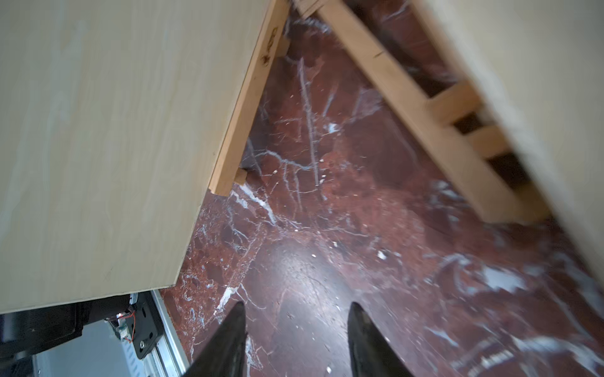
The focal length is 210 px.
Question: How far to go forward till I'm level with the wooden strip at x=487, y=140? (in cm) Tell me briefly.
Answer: The axial distance from the jaws to the wooden strip at x=487, y=140 is 7.2 cm.

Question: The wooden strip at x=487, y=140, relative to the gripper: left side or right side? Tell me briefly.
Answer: With the gripper as reference, the wooden strip at x=487, y=140 sits to the right.

